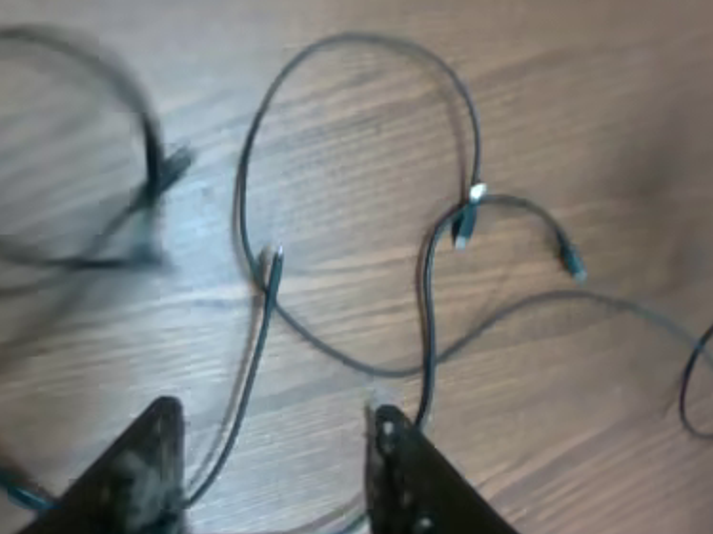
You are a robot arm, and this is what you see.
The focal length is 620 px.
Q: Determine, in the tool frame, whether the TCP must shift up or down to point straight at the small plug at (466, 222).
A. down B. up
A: A.
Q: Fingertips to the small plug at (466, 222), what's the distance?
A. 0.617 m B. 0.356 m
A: B.
